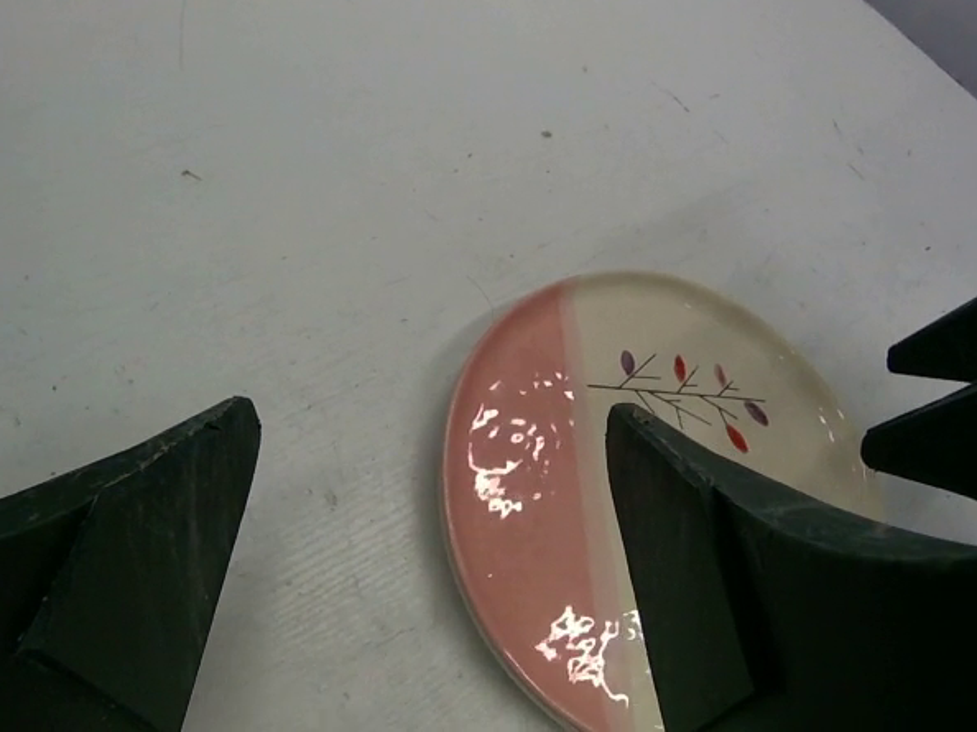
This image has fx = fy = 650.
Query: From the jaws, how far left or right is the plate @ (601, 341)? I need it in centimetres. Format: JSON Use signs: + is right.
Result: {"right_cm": 7.5}
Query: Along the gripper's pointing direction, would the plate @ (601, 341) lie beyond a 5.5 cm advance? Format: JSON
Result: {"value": true}
